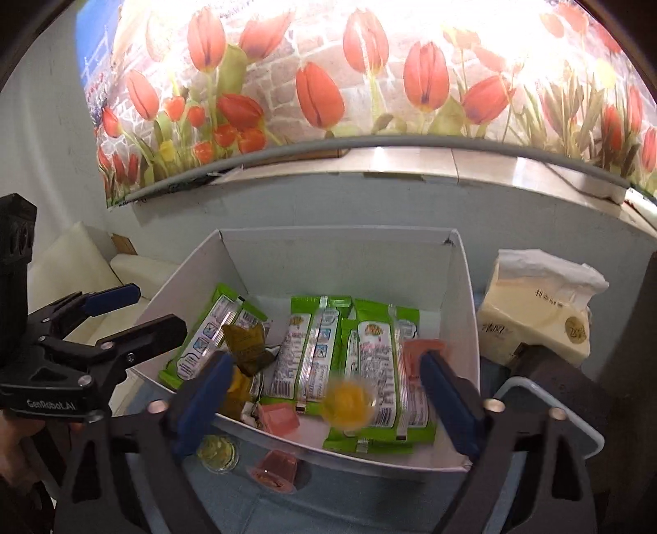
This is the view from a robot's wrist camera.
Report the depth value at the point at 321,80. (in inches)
Around 9.9in.
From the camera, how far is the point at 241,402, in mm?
Around 232mm.
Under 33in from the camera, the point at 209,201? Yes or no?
Yes.
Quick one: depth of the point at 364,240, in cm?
Around 25.2cm.
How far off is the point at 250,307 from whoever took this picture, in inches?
Around 12.8in.
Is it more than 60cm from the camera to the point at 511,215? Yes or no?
No.
